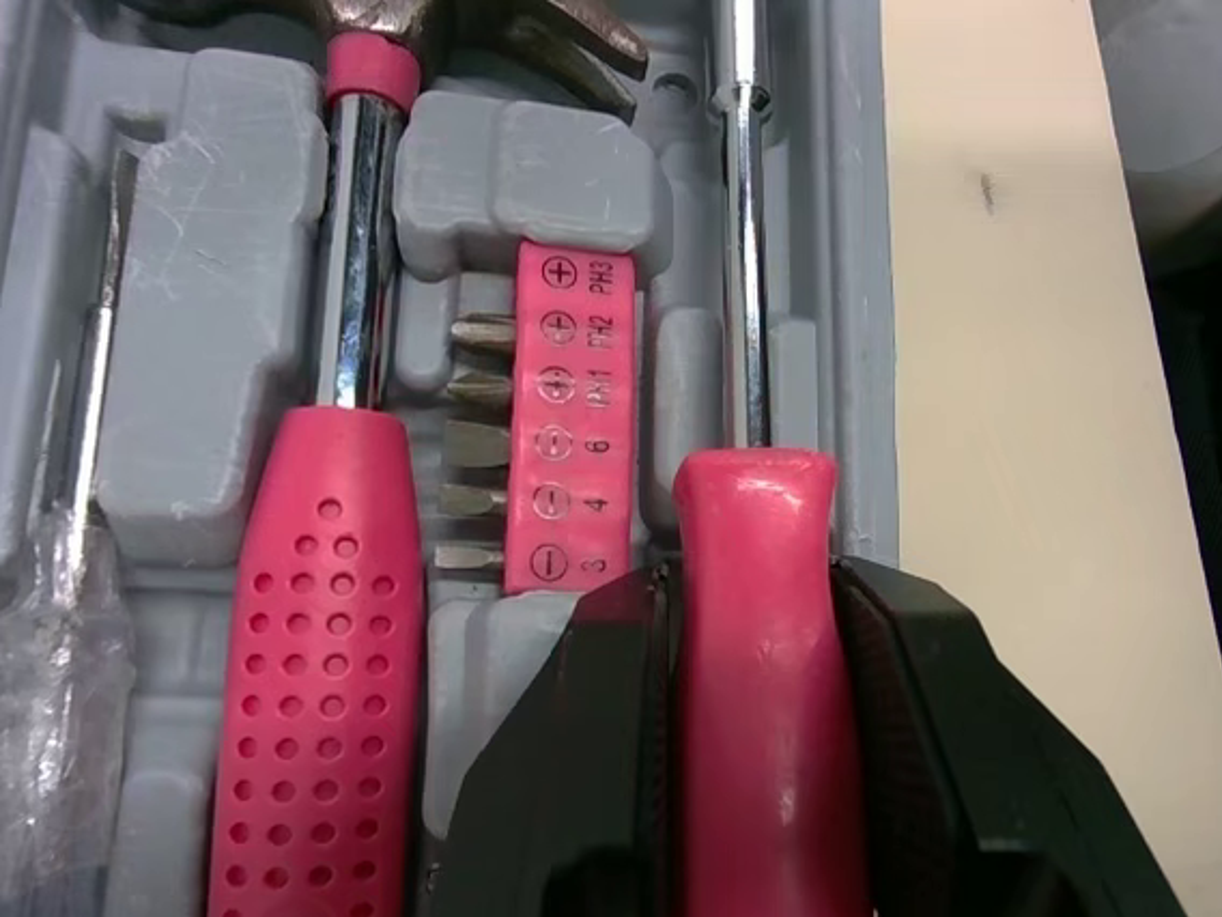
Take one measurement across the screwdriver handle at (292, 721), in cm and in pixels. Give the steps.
Actual size: about 2.0 cm
Edges: (223, 716), (414, 730)
Size in the image = sqrt((414 - 223)^2 + (730 - 716)^2) = 192 px
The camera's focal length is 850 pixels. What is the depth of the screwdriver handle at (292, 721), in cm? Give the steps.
Distance from the camera = focal length * actual size / size in the image = 850 * 2.0 / 192 = 8.9 cm
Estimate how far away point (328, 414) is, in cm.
9.8
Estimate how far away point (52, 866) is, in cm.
8.8
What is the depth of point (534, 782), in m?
0.062
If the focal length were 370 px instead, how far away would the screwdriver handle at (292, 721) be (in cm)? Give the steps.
Distance from the camera = focal length * actual size / size in the image = 370 * 2.0 / 192 = 3.9 cm
